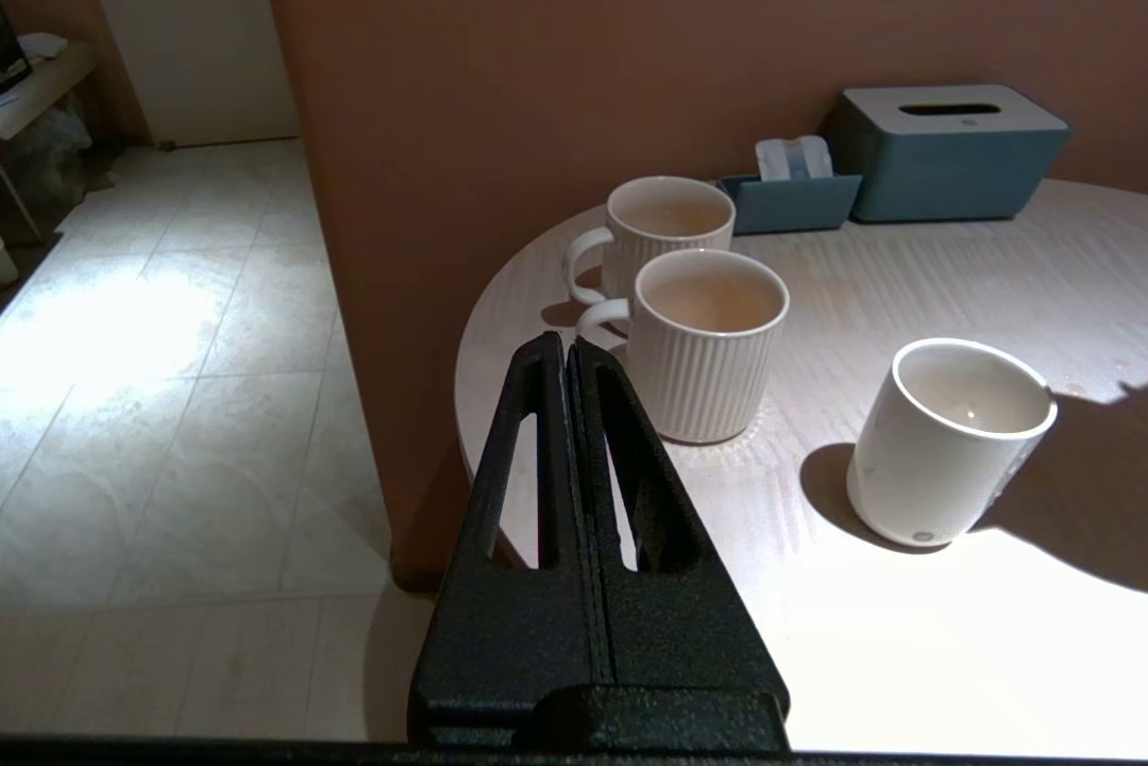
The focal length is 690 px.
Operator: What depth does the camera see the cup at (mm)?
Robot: Looks like 328 mm.
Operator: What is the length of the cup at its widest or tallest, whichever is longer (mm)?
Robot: Probably 119 mm.
